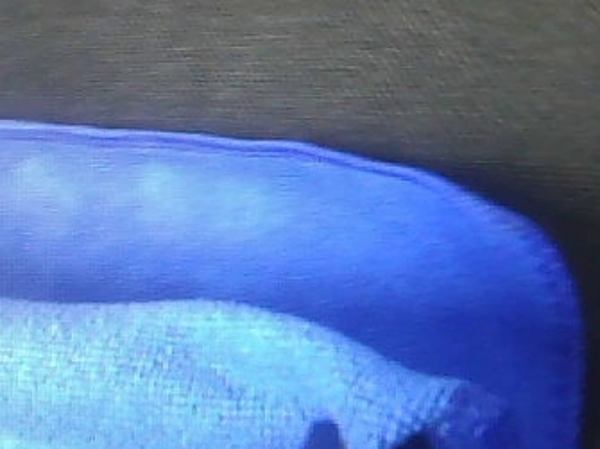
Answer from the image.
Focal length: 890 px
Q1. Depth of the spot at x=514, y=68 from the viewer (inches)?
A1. That's 7.0 in.

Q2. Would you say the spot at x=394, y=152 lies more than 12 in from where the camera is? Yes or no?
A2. no

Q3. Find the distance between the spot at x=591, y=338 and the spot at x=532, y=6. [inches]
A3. It's about 2.7 in.

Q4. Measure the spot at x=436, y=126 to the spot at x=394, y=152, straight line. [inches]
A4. That's roughly 0.4 in.

